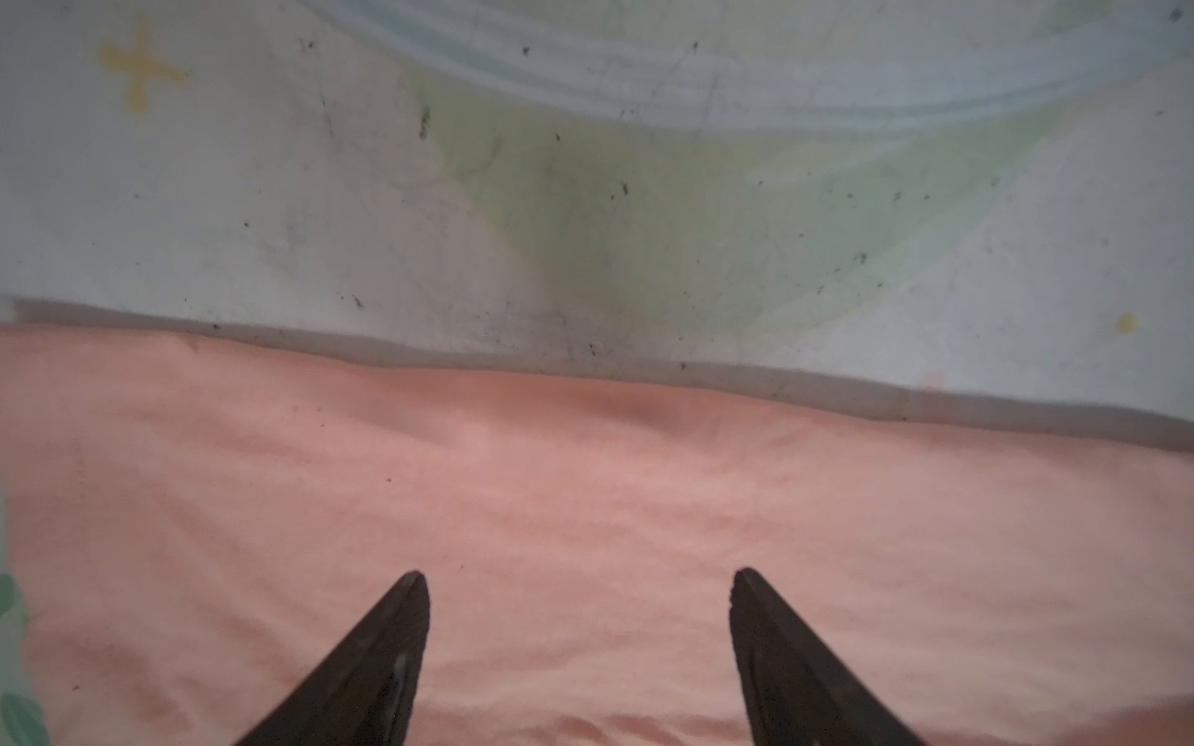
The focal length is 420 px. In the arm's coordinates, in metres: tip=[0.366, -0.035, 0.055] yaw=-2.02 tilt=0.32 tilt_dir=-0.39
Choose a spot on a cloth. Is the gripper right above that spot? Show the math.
Cloth: at (234, 485)
Spot straight below the gripper: (580, 505)
Gap right in the image ≈ -0.114 m
Gap up in the image ≈ 0.005 m
Image right, in the arm's axes = (cos(yaw), sin(yaw)) = (cos(-2.02), sin(-2.02)) = (-0.434, -0.901)
Image up, in the arm's axes = (-sin(yaw), cos(yaw)) = (0.901, -0.434)
Move = gap right × image right + gap up × image up = -0.114 × (-0.434, -0.901) + 0.005 × (0.901, -0.434) = (0.054, 0.101) m
Goal = tip + move = (0.366, -0.035) + (0.054, 0.101) = (0.420, 0.066) m
Distance to move = √(0.054² + 0.101²) = 0.115 m
Lined up (within 0.02 m)? 0.115 ≥ 0.02, so no
